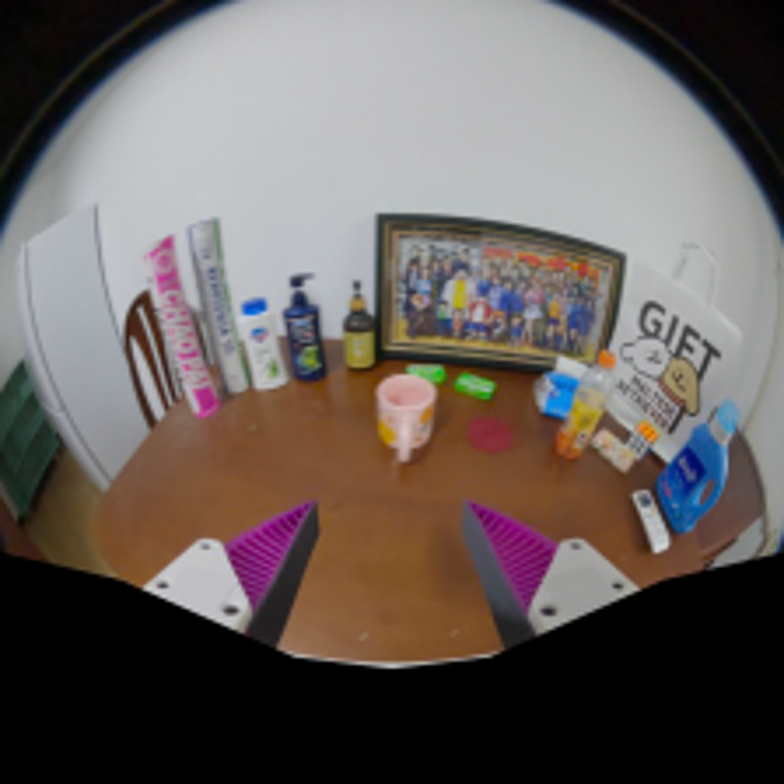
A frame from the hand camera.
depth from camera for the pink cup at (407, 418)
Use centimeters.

47.4 cm.

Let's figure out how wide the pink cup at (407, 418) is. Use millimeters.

86 mm.

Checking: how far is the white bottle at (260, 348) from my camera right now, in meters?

0.600 m.

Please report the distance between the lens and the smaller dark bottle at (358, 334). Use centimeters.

65.4 cm.

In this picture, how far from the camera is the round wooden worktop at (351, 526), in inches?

15.8 in.

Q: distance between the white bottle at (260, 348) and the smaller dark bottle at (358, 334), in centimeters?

21.4 cm.

